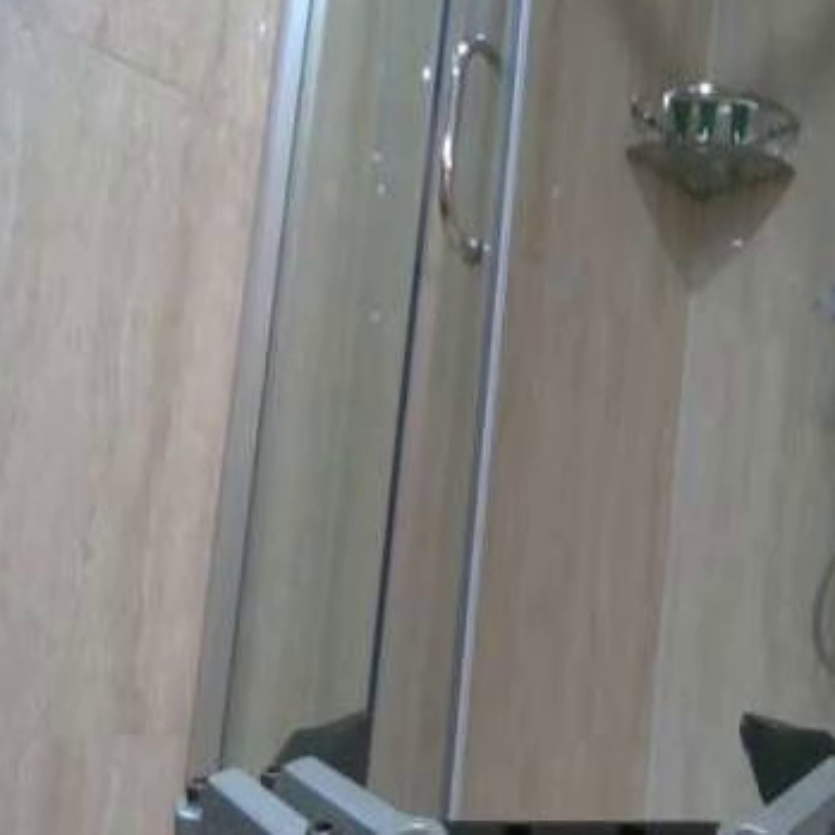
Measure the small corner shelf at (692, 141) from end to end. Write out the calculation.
True span ≈ 27.5 cm
Endpoints: (637, 141), (793, 141)
Span in the image = 793 − 637 = 156 px
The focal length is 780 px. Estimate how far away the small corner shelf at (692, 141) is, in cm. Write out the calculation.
Depth = focal length × true span ÷ span in the image = 780 × 27.5 ÷ 156 = 137.5 cm
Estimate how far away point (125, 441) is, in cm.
91.7
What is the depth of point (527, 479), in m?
1.294
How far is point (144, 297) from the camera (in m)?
0.930
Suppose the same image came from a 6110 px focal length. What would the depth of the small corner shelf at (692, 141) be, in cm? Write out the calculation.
Depth = focal length × true span ÷ span in the image = 6110 × 27.5 ÷ 156 = 1077.1 cm
